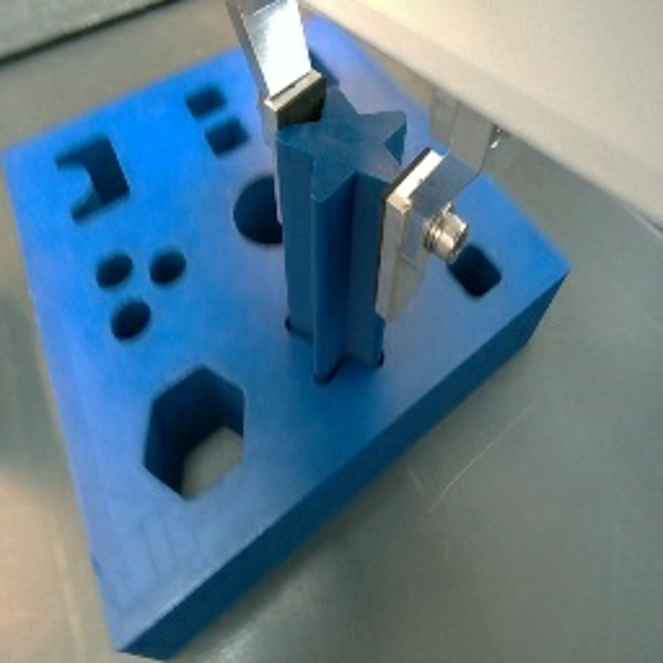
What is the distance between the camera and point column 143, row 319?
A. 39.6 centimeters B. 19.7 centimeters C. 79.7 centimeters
B
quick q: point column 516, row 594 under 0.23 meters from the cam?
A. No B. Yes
B
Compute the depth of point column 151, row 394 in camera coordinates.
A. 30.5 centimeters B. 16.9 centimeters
B
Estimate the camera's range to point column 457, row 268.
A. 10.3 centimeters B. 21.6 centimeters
B
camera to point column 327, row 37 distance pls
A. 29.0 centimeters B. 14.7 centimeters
A
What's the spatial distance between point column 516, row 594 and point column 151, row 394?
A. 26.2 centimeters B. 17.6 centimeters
B
